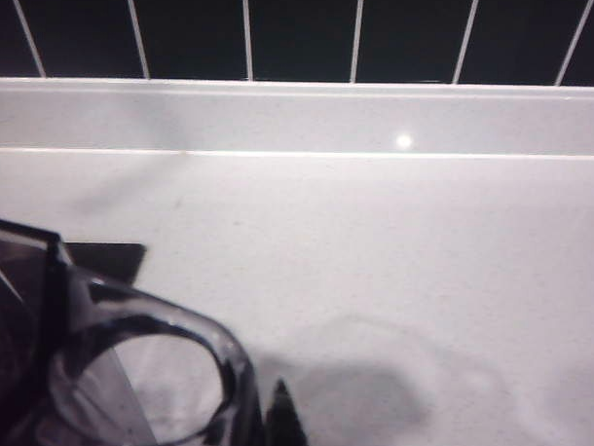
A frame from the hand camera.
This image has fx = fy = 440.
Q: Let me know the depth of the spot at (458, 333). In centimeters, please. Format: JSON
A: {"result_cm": 23.5}
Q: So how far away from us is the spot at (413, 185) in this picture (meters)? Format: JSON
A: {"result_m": 0.332}
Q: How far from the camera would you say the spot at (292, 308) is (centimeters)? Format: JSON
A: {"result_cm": 24.7}
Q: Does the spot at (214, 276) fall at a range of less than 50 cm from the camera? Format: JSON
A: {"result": true}
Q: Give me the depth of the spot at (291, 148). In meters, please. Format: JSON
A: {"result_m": 0.356}
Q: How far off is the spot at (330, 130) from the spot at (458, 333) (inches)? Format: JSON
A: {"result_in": 7.1}
